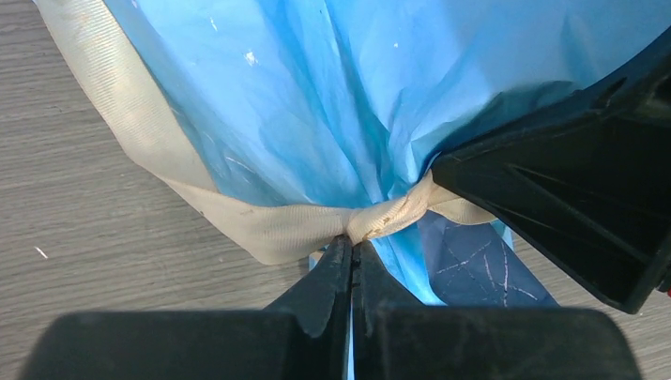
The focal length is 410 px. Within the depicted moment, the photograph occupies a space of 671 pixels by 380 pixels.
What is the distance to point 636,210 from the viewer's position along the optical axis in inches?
4.13

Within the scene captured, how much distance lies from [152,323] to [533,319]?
32mm

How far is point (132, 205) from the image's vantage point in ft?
0.661

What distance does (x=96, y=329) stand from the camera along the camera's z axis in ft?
0.112

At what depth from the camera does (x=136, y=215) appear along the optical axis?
0.203 metres

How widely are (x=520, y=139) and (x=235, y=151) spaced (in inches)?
3.67

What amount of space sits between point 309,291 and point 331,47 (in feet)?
0.319

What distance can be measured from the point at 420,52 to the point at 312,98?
4.2 cm

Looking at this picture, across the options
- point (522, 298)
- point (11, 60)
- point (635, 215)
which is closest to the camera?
point (635, 215)

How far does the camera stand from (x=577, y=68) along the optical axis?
0.377 feet

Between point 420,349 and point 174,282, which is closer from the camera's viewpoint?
point 420,349

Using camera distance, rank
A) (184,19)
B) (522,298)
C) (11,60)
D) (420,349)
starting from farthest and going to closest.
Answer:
(11,60), (522,298), (184,19), (420,349)

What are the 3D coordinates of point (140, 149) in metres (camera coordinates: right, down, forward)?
(-0.073, -0.015, 0.155)

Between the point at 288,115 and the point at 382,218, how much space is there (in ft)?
0.160

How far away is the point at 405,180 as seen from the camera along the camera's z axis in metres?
0.144

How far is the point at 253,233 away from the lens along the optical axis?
147mm

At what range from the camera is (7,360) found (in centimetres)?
20.6

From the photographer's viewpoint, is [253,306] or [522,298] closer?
[522,298]

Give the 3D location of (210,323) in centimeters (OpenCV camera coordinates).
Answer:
(-1.0, 1.1, 3.4)

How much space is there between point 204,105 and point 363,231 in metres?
0.069

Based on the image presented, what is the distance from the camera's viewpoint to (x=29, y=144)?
191 millimetres

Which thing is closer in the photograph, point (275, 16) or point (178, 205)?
point (275, 16)

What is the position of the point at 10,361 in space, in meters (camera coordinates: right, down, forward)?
(-0.161, 0.085, 0.206)
